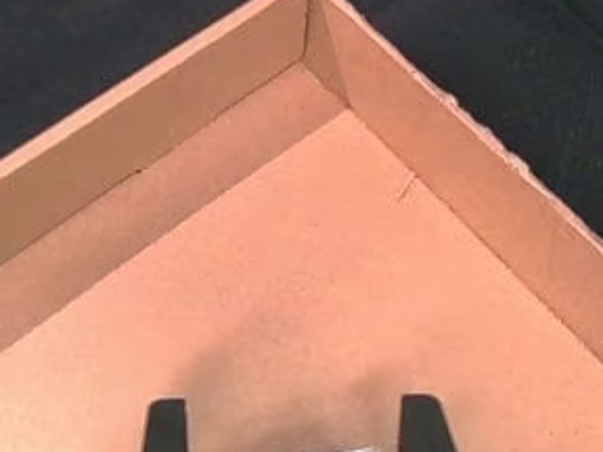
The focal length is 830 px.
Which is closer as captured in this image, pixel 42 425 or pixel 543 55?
pixel 42 425

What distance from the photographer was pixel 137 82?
0.215m

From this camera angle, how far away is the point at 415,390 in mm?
230

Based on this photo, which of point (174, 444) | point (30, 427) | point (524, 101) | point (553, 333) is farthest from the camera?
point (524, 101)

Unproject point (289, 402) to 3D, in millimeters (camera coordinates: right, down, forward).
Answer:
(-4, 47, 226)

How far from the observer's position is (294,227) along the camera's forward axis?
245 millimetres

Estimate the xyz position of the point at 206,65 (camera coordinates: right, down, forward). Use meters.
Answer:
(-0.027, -0.045, 0.228)

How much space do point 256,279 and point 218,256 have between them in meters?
0.013

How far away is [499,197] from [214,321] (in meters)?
0.085

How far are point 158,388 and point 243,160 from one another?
72 millimetres

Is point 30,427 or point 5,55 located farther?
point 5,55

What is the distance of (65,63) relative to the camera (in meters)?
0.260

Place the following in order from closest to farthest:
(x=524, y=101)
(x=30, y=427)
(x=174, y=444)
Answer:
(x=174, y=444)
(x=30, y=427)
(x=524, y=101)

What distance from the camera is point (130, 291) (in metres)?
0.233

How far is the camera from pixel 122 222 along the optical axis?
0.787 feet

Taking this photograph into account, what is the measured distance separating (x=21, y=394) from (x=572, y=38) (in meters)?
0.205

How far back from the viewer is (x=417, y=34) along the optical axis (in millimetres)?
275

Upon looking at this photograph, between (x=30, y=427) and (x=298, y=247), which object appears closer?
(x=30, y=427)

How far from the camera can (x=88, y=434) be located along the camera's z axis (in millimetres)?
218

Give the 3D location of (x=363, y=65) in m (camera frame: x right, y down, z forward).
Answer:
(0.018, -0.047, 0.240)

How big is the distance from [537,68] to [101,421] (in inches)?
6.85

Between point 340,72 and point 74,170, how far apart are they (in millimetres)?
86

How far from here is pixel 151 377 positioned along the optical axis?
0.737ft
